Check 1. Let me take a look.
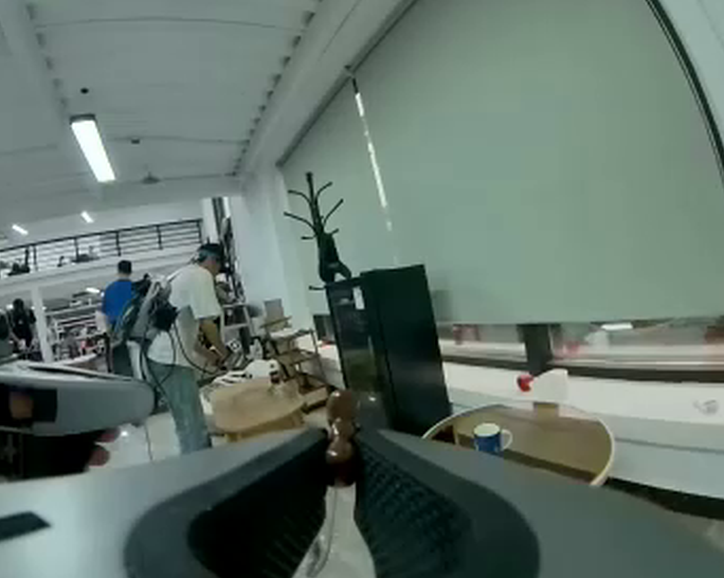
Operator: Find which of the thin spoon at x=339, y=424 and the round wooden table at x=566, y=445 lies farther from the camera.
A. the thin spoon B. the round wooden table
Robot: B. the round wooden table
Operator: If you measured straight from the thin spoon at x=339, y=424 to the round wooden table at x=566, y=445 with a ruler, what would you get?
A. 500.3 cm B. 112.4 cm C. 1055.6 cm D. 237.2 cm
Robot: B. 112.4 cm
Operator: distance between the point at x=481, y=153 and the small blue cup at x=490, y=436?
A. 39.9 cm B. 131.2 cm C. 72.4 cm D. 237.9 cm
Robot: B. 131.2 cm
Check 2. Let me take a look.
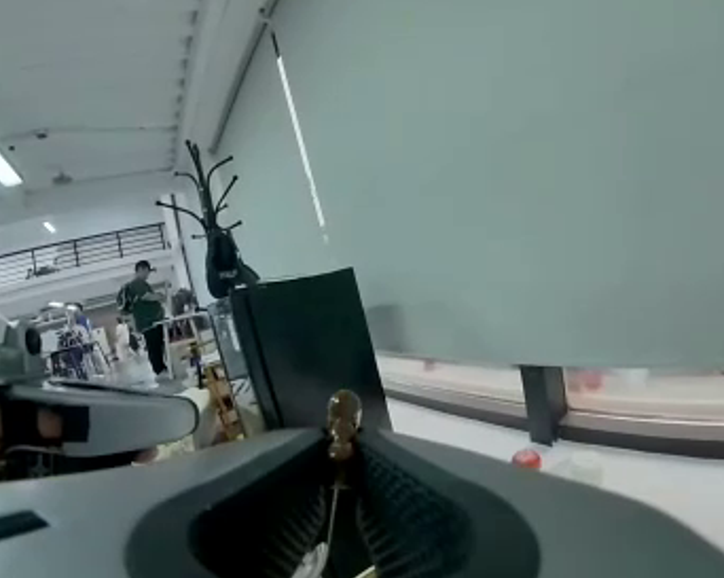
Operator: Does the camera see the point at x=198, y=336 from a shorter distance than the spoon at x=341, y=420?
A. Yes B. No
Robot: B. No
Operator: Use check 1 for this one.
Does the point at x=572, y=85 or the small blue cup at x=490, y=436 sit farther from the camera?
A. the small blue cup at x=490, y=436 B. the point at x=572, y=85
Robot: B. the point at x=572, y=85
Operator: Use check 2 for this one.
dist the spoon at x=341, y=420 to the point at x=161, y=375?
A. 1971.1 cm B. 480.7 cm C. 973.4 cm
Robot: B. 480.7 cm
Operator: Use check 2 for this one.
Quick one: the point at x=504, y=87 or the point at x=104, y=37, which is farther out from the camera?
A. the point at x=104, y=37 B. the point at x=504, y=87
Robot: A. the point at x=104, y=37
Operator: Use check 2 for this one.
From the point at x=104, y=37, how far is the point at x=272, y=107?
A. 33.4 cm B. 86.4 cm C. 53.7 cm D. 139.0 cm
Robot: D. 139.0 cm
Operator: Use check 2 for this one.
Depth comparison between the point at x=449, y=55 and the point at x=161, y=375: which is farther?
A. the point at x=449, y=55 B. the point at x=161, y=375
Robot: B. the point at x=161, y=375
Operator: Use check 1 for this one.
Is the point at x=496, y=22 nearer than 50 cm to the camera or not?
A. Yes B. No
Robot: B. No
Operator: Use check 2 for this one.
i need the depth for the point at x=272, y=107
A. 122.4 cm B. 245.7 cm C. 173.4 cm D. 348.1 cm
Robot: C. 173.4 cm
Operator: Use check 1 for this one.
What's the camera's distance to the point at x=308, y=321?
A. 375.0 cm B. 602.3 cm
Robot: A. 375.0 cm
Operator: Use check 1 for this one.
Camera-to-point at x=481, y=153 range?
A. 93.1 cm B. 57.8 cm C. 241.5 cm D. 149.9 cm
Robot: D. 149.9 cm
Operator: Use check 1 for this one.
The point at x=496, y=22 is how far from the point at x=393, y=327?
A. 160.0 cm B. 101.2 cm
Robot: A. 160.0 cm
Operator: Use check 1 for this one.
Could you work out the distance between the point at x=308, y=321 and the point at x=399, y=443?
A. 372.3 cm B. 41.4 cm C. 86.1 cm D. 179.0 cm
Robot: A. 372.3 cm
